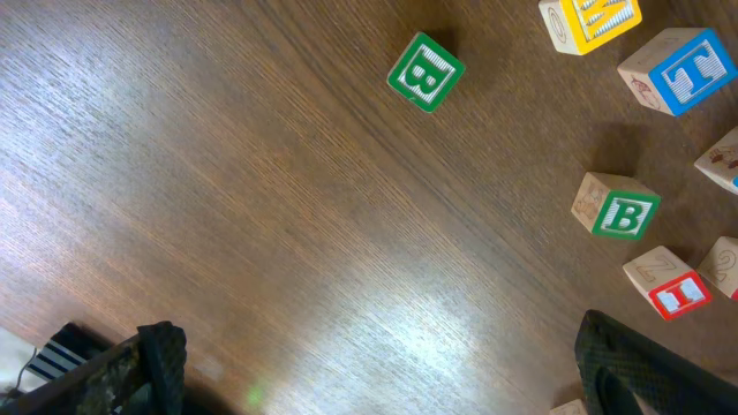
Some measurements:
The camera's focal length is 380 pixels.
Question: Does the surface at (268, 190) lie farther from the camera than the surface at (233, 360)? Reply YES or NO.
Answer: NO.

Question: how far away is the surface at (423, 271) from the camera in this shot
Use metres.
Answer: The surface at (423, 271) lies at roughly 0.282 m from the camera.

Question: Estimate the camera's range to the surface at (630, 55). Use metres.
Answer: The surface at (630, 55) lies at roughly 0.206 m from the camera.

Question: What's the distance from my viewpoint to the surface at (401, 346) (metres)?
Answer: The distance between the lens and the surface at (401, 346) is 0.317 m.

Question: Please identify which of the surface at (435, 85) and the surface at (458, 268) is nearest the camera.
Answer: Comparing the surface at (435, 85) and the surface at (458, 268), the smaller distance from the camera belongs to the surface at (435, 85).

Question: Any idea how far the surface at (423, 271) is from the surface at (233, 360) (metres)?
Answer: The segment joining the surface at (423, 271) and the surface at (233, 360) has a length of 0.198 m.

Question: Please estimate how far the surface at (630, 55) lies from the surface at (458, 268). Use metres.
Answer: From the surface at (630, 55) to the surface at (458, 268) it is 0.168 m.

